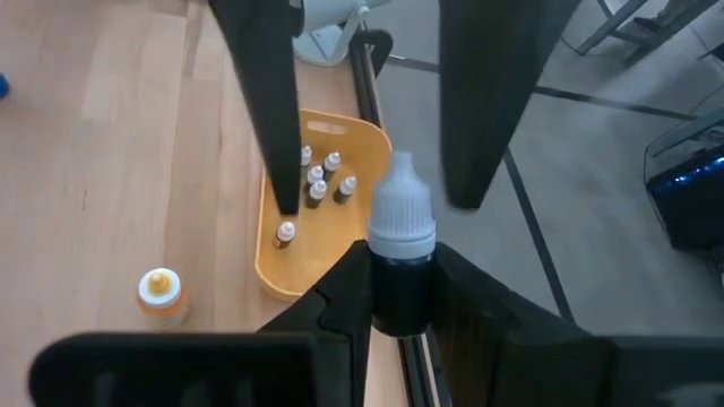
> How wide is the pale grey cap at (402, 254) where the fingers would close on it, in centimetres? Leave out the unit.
1.6
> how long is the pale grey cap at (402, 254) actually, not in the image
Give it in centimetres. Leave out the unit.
2.8
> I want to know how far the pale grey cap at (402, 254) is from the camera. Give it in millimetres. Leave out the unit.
93
